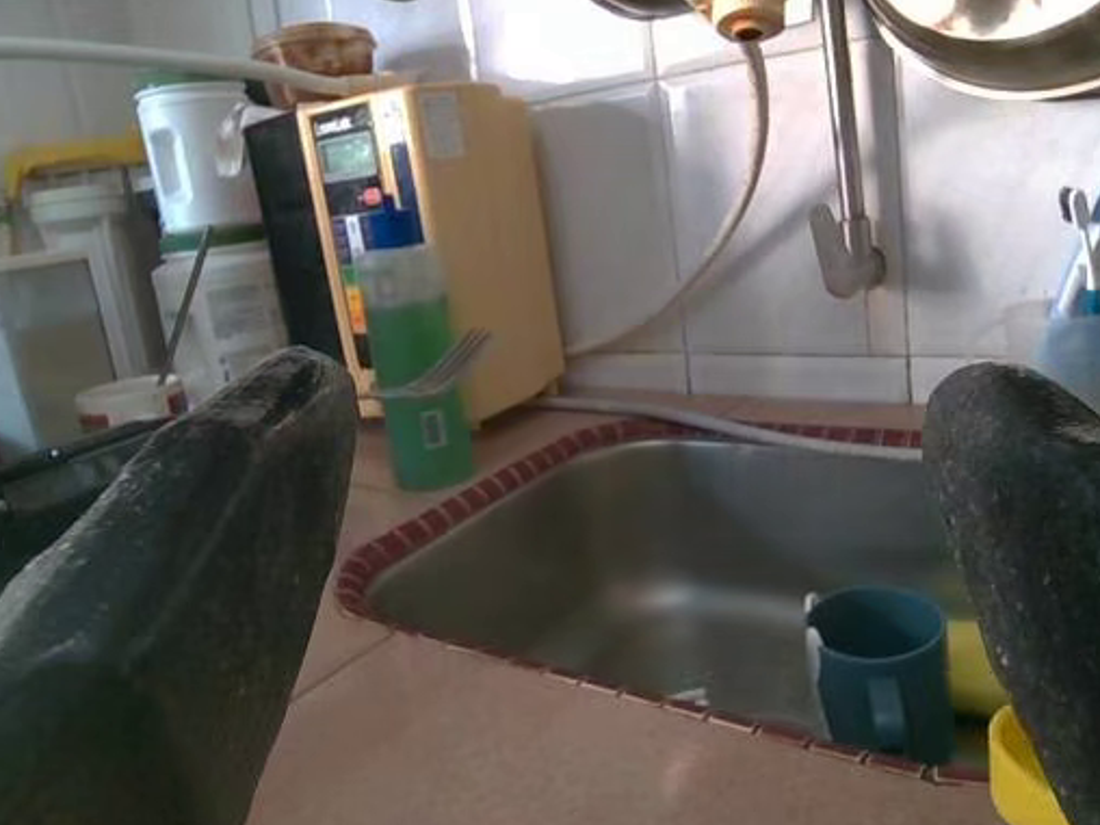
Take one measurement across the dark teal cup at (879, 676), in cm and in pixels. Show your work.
Actual size ≈ 6.6 cm
Edges: (819, 682), (945, 671)
Size in pixels = √((945 − 819)² + (682 − 671)²) = 126 px
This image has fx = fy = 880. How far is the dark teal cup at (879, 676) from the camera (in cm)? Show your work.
Depth = focal length × actual size ÷ size in pixels = 880 × 6.6 ÷ 126 = 46.1 cm
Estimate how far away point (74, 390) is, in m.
0.823
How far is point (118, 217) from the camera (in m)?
0.985
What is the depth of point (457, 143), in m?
0.692
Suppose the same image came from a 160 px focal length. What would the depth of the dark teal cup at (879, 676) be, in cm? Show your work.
Depth = focal length × actual size ÷ size in pixels = 160 × 6.6 ÷ 126 = 8.4 cm
